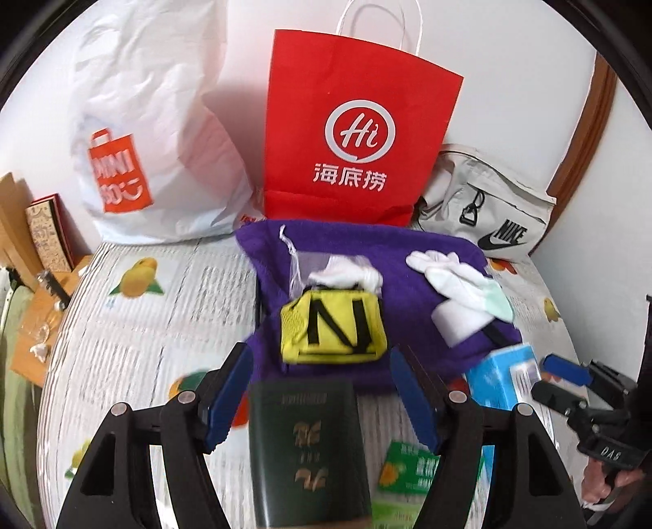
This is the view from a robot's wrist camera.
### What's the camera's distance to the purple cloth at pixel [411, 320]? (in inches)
11.4 inches

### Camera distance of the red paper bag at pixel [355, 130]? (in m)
0.257 metres

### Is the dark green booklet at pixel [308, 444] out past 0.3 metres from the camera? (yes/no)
No

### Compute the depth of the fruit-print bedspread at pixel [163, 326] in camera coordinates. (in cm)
23.1 centimetres

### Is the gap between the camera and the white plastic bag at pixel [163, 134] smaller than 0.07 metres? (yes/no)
No

